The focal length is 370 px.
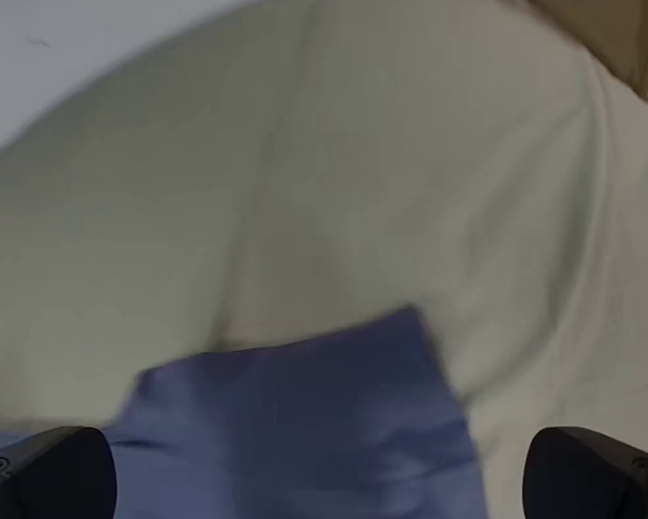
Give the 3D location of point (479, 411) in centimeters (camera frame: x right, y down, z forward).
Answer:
(8.6, 8.4, 18.5)

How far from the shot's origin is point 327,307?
24.4cm

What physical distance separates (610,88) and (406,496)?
385 mm

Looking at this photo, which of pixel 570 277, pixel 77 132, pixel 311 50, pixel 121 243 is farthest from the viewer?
pixel 77 132

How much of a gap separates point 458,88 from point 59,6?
0.842 m

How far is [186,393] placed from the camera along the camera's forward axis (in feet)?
0.785

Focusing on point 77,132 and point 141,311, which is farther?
point 77,132

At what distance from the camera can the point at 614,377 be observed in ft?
0.551

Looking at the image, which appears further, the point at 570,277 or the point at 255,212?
the point at 255,212

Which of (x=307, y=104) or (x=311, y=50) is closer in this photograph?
(x=307, y=104)

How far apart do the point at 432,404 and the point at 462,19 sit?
1.437ft

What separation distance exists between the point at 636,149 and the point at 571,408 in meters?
0.220

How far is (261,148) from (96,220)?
0.704 ft

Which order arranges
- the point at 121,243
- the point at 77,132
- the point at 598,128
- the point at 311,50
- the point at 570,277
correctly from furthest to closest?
the point at 77,132
the point at 311,50
the point at 121,243
the point at 598,128
the point at 570,277

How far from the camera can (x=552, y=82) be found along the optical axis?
0.292 m

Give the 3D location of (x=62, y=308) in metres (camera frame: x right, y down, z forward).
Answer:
(-0.270, 0.052, 0.324)

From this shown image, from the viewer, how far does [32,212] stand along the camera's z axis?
1.521ft

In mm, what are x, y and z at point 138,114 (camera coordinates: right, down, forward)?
(-279, -219, 492)

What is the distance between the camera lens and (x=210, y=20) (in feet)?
2.097

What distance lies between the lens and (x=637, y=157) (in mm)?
227

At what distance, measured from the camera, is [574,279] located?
0.203 metres

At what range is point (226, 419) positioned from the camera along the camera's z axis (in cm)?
22.2

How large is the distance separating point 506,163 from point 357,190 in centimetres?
12.0
